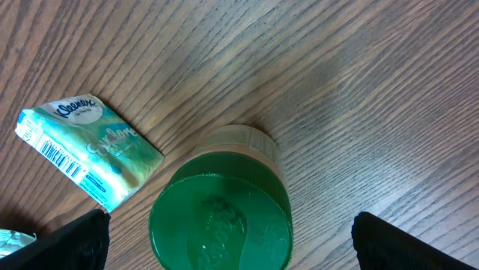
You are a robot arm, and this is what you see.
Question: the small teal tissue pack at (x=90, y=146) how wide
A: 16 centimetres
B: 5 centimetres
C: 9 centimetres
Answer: B: 5 centimetres

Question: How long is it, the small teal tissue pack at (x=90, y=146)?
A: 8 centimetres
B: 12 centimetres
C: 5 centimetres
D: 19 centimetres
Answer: A: 8 centimetres

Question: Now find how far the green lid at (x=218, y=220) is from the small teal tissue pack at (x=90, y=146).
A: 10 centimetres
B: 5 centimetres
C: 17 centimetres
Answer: A: 10 centimetres

